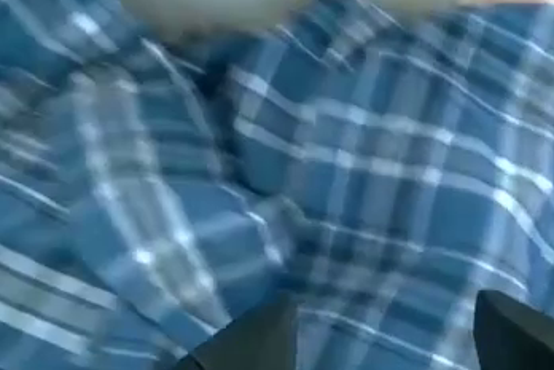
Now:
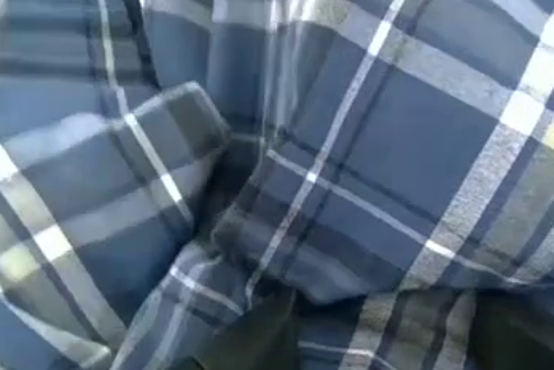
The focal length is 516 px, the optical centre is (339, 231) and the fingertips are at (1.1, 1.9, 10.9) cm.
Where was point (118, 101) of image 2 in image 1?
[243, 203]
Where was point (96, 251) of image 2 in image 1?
[231, 284]
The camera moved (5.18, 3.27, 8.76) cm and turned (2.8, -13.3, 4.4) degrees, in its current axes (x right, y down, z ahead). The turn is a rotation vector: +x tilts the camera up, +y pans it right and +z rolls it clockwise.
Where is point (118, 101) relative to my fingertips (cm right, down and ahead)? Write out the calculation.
Match in image 1: (243, 203)
Lens distortion: small
Corrected for the turn = (243, 203) rotated by (-2.8, 13.3, -4.4) degrees = (363, 231)
Parallax in x = 363 - 118 = 245 px
Pixels from centre = 363 - 339 = 24 px
Depth = (focal length · move right - pixels from centre · move ahead) / parallax = (516 · 5.18 - 24 · 8.76) / 245 = (2672.88 - 210.24) / 245 = 2462.64 / 245 = 10.1 cm
Right of the camera = (x - centre x) · depth / focal length = (118 - 339) · 10.1 / 516 = -4.3 cm
Down from the camera = (y - centre y) · depth / focal length = (101 - 231) · 10.1 / 516 = -2.5 cm
From the fingertips = (right, down, depth) - fingertips = (-4.3, -2.5, 10.1) - (1.1, 1.9, 10.9) = (-5.4, -4.4, -0.8) cm
Between the fingers? no
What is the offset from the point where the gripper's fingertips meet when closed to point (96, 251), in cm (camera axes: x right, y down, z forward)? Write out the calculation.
Match in image 1: (231, 284)
Lens distortion: small
Corrected for the turn = (231, 284) rotated by (-2.8, 13.3, -4.4) degrees = (357, 312)
Parallax in x = 357 - 96 = 261 px
Pixels from centre = 357 - 339 = 18 px
Depth = (focal length · move right - pixels from centre · move ahead) / parallax = (516 · 5.18 - 18 · 8.76) / 261 = (2672.88 - 157.68) / 261 = 2515.2 / 261 = 9.6 cm
Right of the camera = (x - centre x) · depth / focal length = (96 - 339) · 9.6 / 516 = -4.5 cm
Down from the camera = (y - centre y) · depth / focal length = (251 - 231) · 9.6 / 516 = 0.4 cm
From the fingertips = (right, down, depth) - fingertips = (-4.5, 0.4, 9.6) - (1.1, 1.9, 10.9) = (-5.6, -1.5, -1.3) cm
Between the fingers? no
